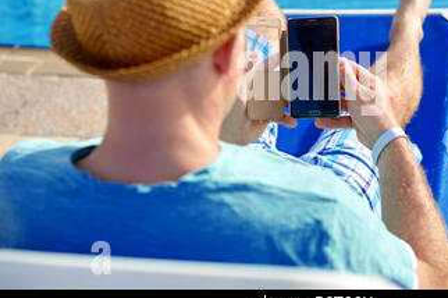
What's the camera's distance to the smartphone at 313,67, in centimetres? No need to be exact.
It's roughly 155 cm from the lens.
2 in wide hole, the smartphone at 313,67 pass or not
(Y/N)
N
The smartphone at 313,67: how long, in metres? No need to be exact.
I'd say 0.15 m.
